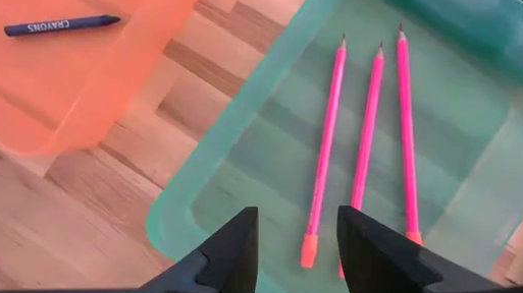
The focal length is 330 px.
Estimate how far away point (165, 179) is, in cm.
26.1
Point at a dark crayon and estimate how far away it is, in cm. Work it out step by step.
Pixel: (63, 25)
Edge pixels: (4, 32), (121, 18)
Span in pixels = √((121 - 4)² + (32 - 18)²) = 118 px
Actual span ≈ 9.0 cm
Distance = focal length × actual span / span in pixels = 330 × 9.0 / 118 = 25.2 cm
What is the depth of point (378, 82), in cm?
26.6
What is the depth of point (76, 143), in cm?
22.8
